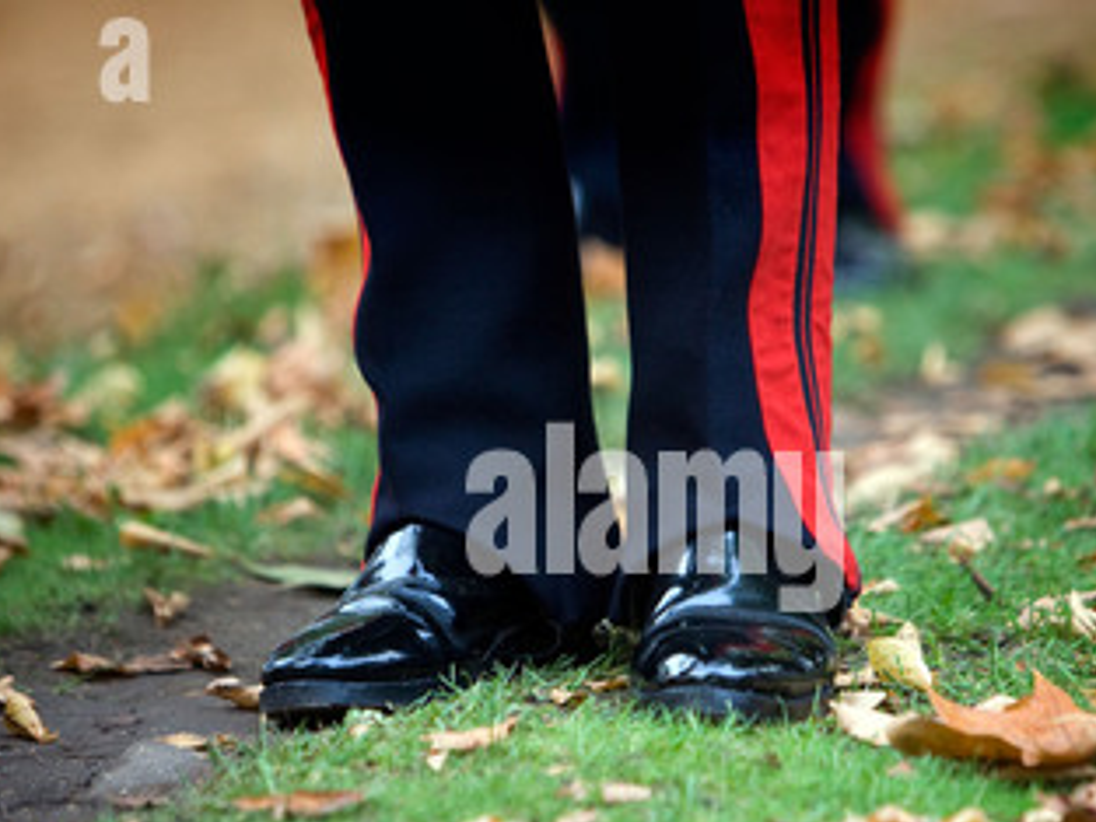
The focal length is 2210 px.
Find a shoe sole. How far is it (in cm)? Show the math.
Location: (393, 694)
Edges: (260, 711), (597, 652)
Size in pixels = √((597 − 260)² + (711 − 652)²) = 342 px
True size ≈ 18.4 cm
Distance from the camera = focal length × true size / size in pixels = 2210 × 18.4 / 342 = 118.9 cm
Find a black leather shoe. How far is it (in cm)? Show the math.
Location: (411, 631)
Edges: (264, 680), (530, 592)
Size in pixels = √((530 − 264)² + (680 − 592)²) = 280 px
True size ≈ 15.5 cm
Distance from the camera = focal length × true size / size in pixels = 2210 × 15.5 / 280 = 122.3 cm
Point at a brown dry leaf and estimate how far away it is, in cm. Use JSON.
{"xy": [1013, 732], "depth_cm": 110.9}
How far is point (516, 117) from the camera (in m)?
1.209
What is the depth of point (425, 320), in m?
1.232
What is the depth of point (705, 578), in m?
1.197
